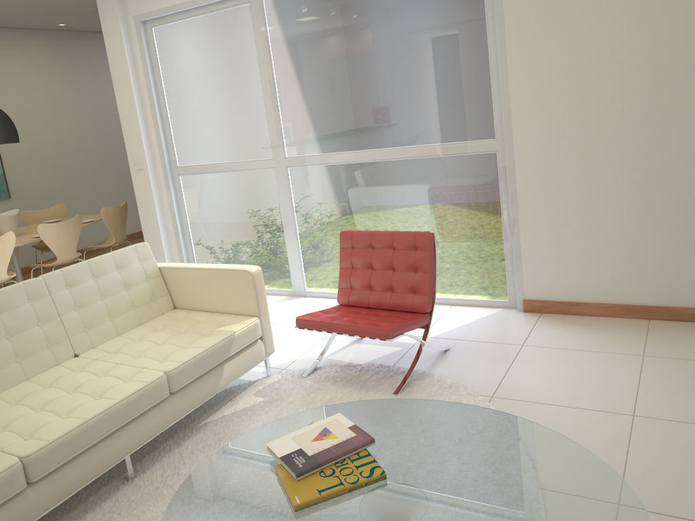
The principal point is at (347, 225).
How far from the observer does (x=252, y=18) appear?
504 centimetres

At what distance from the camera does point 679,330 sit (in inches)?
149

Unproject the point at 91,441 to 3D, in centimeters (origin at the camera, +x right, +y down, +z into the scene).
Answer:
(-114, 97, 267)

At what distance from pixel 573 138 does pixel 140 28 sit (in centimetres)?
399

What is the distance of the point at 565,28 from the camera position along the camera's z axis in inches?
151

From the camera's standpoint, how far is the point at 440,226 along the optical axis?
4664 millimetres

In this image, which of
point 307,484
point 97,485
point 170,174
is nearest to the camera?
point 307,484

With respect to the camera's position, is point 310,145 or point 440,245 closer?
point 440,245

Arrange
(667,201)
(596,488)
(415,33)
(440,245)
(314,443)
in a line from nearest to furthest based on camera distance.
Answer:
(596,488) < (314,443) < (667,201) < (415,33) < (440,245)

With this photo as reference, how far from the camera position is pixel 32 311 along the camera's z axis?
331 cm

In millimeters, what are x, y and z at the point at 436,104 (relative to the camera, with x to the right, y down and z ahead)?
(656, -896, 4450)

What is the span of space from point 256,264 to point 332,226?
37.9 inches

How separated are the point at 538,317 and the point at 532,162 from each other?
110cm

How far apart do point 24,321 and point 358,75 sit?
9.46 ft

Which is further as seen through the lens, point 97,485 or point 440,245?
point 440,245

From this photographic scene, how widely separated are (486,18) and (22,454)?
12.1 feet

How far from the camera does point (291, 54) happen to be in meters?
4.95

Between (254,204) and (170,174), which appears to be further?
(170,174)

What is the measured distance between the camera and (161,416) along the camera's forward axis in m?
3.04

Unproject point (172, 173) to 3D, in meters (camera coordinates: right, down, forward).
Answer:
(-1.72, -0.51, 5.90)

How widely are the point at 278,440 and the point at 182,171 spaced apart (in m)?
4.05

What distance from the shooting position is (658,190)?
3805 millimetres

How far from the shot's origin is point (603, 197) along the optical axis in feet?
13.0
